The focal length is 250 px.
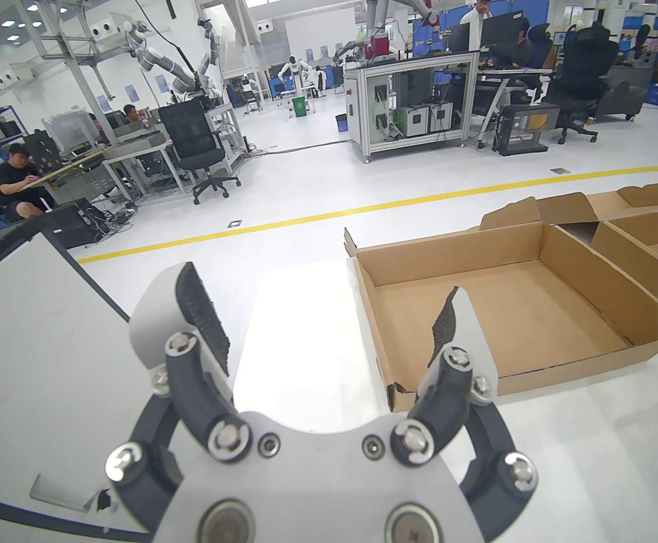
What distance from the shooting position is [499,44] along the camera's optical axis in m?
2.32

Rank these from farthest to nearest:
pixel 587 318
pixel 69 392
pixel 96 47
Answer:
pixel 96 47, pixel 69 392, pixel 587 318

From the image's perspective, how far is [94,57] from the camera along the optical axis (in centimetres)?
326.7

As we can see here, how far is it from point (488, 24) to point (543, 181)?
73.64 inches

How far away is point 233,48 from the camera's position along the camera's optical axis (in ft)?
15.81

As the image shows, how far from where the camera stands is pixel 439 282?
0.41 m

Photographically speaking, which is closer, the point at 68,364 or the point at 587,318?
the point at 587,318

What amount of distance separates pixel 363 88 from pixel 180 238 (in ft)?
7.92

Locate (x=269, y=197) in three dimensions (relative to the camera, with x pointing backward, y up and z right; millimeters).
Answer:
(-2670, 845, -551)

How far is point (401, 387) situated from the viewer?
235 mm

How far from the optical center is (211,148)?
2.76 meters

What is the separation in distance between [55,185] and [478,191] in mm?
4528

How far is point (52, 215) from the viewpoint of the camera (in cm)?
249.1

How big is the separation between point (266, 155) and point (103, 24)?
2950 mm

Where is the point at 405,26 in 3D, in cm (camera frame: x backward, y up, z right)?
(-401.0, 435.7, 150.1)

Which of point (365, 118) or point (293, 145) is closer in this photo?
point (365, 118)

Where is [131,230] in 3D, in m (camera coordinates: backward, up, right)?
(-2.683, 0.496, -2.121)

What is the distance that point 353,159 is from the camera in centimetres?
310.5

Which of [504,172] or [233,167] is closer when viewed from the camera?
[504,172]

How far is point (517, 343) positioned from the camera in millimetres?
301

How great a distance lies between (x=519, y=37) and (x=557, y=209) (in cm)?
321.2

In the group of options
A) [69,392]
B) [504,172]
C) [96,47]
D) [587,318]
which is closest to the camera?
[587,318]

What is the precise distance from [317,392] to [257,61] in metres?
7.93
